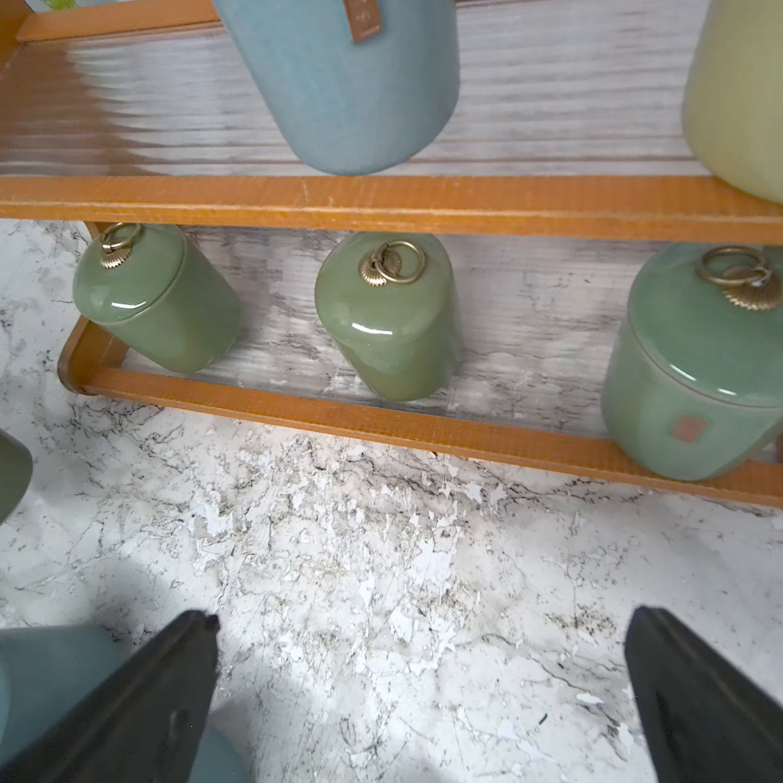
### Robot, how far are your fingertips from the green canister @ (740,330) in inches?
My estimate: 6.1 in.

### What's the end-effector-frame vertical offset between the gripper's line and the blue canister @ (362,102) in inches?
4.0 in up.

### Which direction, left or right, aligns the end effector with the blue canister @ (362,102)?
That's left.

### How much reach is still needed along the approach axis to get level with the blue canister @ (362,102) in inches?
4.1 in ahead.

